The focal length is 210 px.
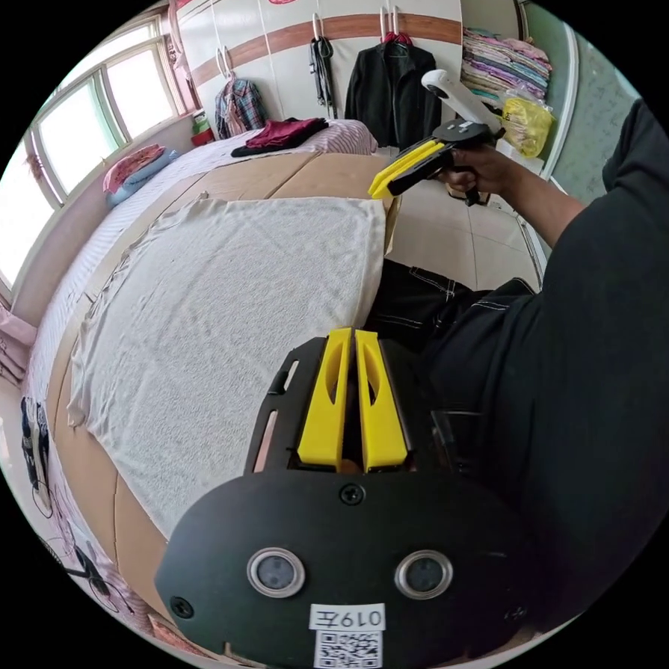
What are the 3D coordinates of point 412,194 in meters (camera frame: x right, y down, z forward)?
(0.732, -1.332, 1.659)

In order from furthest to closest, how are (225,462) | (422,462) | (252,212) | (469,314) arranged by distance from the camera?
(252,212), (469,314), (225,462), (422,462)

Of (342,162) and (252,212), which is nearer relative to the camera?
(252,212)

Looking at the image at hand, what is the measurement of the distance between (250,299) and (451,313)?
12.27 inches

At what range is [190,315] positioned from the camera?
312mm

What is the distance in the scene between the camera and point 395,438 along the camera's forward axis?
0.066 meters

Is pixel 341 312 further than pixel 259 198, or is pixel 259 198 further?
pixel 259 198

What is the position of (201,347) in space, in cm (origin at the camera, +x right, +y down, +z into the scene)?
(-20.0, 2.0, 28.2)

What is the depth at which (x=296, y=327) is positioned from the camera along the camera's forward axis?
281 millimetres

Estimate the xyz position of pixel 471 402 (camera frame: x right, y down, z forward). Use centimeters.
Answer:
(15.1, 7.6, 19.7)

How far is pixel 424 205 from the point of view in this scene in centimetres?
156.5

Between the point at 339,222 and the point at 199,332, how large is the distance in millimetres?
308

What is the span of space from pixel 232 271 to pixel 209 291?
0.052 meters

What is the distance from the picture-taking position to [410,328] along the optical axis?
0.313 metres

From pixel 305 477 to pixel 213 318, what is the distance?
1.039 feet

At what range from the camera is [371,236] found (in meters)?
0.335

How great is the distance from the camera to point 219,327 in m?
0.295

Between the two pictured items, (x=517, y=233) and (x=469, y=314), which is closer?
(x=469, y=314)

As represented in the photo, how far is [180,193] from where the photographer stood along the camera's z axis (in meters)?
0.659

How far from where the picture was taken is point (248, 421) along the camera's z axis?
23.2 cm

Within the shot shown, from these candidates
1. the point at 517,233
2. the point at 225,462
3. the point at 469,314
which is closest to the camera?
the point at 225,462

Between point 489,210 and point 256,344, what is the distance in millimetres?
2411

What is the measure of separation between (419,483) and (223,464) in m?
0.256
